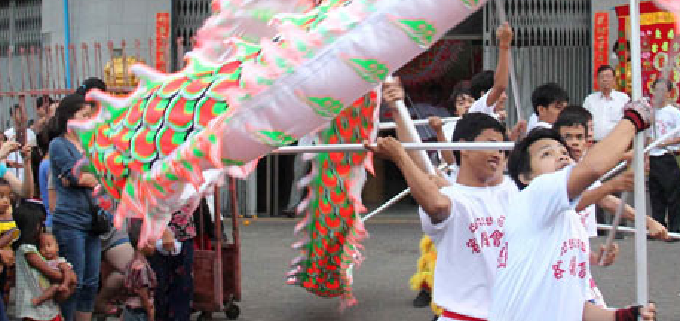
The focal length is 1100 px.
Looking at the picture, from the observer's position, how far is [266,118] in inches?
132

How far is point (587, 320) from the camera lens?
3.58m

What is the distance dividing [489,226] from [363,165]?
1.69 metres

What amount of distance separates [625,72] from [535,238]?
7959mm

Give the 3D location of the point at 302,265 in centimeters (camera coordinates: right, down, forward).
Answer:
(-19, 52, 553)

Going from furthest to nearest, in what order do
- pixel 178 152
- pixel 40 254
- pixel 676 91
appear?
pixel 676 91
pixel 40 254
pixel 178 152

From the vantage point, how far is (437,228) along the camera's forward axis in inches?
147

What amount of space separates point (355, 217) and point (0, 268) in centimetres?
168

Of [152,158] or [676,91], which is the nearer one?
[152,158]

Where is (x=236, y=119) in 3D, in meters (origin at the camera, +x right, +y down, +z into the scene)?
(-0.32, -0.12, 3.36)

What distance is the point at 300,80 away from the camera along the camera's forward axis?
3.33 metres

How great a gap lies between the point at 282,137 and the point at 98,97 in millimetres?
740

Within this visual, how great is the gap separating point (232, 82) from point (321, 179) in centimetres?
203

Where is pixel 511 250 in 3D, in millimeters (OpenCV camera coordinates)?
(527, 276, 3389)

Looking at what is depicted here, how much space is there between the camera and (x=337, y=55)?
3328 mm

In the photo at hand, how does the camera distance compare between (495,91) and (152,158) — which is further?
(495,91)

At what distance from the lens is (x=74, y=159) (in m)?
5.75

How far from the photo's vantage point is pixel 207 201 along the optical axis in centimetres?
666

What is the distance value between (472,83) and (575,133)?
1.88 m

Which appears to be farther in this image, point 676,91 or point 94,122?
point 676,91

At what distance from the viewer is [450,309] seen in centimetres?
378

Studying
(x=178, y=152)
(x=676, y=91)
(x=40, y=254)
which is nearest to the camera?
(x=178, y=152)

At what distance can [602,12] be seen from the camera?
11.4m
